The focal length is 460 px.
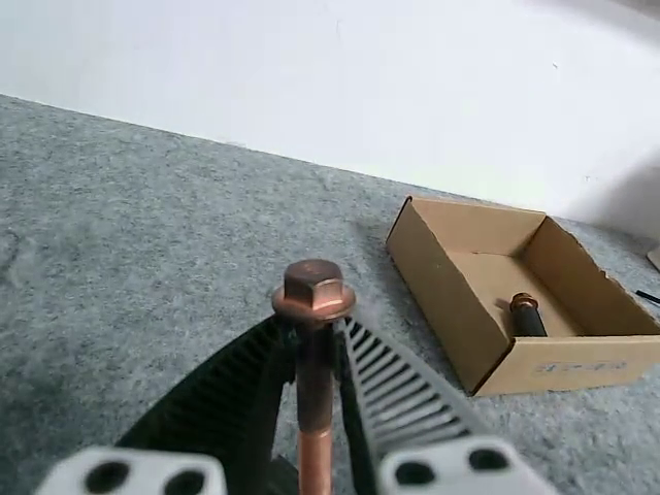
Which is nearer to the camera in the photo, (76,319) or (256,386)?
(256,386)

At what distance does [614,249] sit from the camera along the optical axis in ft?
1.766

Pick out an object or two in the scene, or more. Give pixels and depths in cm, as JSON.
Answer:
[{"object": "copper bolt", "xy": [312, 293], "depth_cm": 10.9}]

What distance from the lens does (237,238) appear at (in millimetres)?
337

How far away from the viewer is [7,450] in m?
0.184

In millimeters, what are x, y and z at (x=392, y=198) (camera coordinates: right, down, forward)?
(63, -50, 466)

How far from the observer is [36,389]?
0.207 m

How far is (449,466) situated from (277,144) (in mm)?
415

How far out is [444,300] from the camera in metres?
0.312

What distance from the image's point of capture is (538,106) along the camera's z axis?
0.477 meters

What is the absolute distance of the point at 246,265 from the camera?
31.6cm

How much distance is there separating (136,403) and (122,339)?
0.039 metres

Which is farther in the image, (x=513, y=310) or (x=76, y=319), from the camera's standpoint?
(x=513, y=310)

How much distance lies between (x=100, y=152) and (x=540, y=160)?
0.442 meters

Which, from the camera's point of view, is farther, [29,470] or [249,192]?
[249,192]

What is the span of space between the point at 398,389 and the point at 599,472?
249mm

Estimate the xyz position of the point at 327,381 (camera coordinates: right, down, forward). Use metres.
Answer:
(0.000, 0.035, 0.124)

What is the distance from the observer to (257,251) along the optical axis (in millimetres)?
332
